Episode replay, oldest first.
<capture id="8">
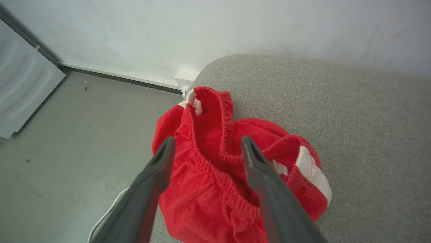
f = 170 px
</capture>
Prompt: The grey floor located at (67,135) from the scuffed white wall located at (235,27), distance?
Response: 33.3 in

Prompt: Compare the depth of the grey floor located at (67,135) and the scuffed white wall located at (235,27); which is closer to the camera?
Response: The scuffed white wall

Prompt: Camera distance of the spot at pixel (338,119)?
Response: 8.7 in

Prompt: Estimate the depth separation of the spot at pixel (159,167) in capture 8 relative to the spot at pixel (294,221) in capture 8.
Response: 1.1 in

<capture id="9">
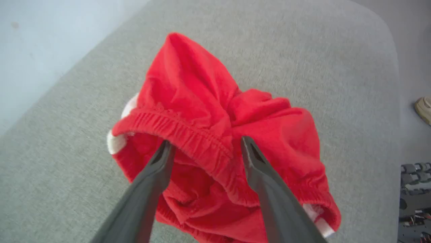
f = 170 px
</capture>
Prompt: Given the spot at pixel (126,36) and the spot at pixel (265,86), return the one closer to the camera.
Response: The spot at pixel (265,86)

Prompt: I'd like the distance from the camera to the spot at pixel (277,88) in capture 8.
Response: 10.6 in

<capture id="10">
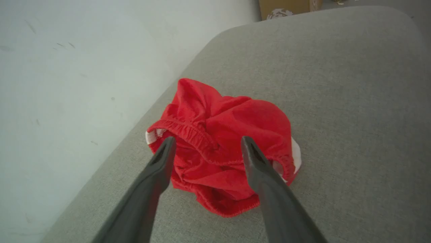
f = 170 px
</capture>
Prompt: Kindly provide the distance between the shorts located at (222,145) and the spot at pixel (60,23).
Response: 17.6 in

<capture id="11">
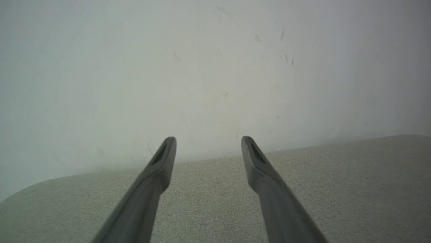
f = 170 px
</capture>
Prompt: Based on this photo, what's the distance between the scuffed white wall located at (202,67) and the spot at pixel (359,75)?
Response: 18.7 in

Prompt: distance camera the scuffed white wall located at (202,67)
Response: 16.2 in

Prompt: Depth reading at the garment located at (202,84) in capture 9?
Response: 5.4 in

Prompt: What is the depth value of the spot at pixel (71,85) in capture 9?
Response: 9.8 in

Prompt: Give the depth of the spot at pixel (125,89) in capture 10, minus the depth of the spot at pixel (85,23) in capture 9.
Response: 6.0 in

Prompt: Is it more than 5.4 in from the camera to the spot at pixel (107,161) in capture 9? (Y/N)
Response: Y

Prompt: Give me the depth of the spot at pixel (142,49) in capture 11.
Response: 14.9 in

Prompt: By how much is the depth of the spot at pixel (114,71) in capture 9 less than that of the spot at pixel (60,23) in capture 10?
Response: 3.5 in

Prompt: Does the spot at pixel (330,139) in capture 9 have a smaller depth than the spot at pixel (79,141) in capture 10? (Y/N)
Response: Y

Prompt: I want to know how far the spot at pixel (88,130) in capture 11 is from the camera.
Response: 17.8 in

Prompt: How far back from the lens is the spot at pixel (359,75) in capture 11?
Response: 18.8 in

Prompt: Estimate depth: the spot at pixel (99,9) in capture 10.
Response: 15.3 in

